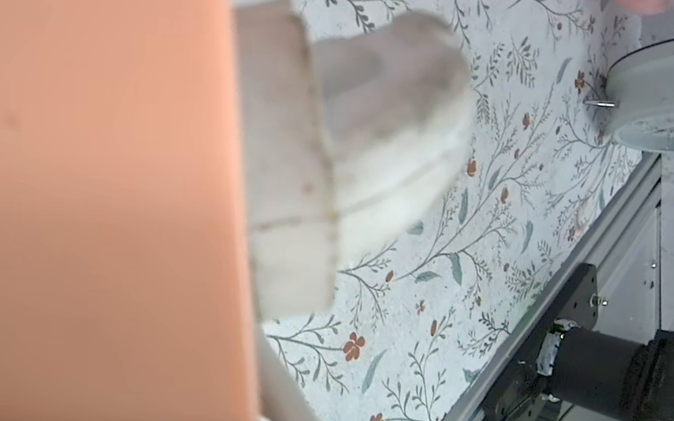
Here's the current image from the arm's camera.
### i need the depth for point (x=586, y=305)
approximately 0.557 metres

### Is point (x=582, y=203) less than 0.3 metres away from where the picture was taken? Return a boolean.
false

### Please tell me the depth of point (x=524, y=376) as seen from the camera.
approximately 0.466 metres

### Estimate how far from the lens point (x=634, y=251) is.
approximately 0.662 metres

### distance camera point (x=523, y=262)
approximately 0.464 metres

### For point (x=293, y=330) and point (x=519, y=173), which is farther from the camera?
point (x=519, y=173)

